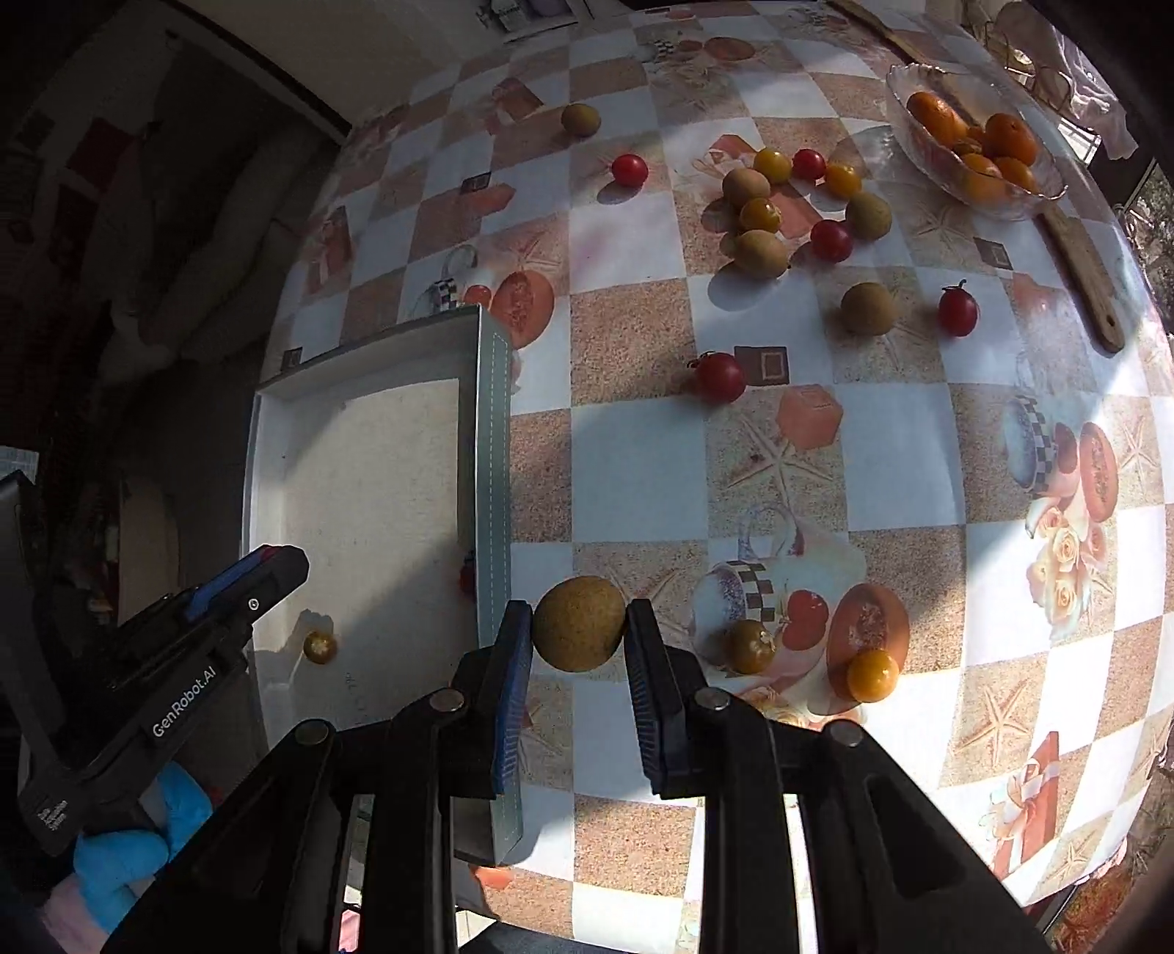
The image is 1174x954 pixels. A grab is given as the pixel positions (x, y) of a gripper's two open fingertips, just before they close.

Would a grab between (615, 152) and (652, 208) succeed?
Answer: Yes

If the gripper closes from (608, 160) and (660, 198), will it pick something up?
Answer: Yes

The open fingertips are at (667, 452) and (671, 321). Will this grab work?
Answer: No

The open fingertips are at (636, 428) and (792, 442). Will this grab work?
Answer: No

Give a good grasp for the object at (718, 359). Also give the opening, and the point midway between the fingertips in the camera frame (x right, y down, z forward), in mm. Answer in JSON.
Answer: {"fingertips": [[670, 389], [767, 377]], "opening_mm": 45, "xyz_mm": [64, -53, 191]}

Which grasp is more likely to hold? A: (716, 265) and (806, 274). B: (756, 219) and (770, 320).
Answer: A

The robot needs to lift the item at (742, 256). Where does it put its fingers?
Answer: [[713, 262], [809, 270]]

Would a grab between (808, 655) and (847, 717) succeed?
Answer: No

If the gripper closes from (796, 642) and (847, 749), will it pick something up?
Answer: No

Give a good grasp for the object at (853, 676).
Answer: [[832, 710], [902, 633]]

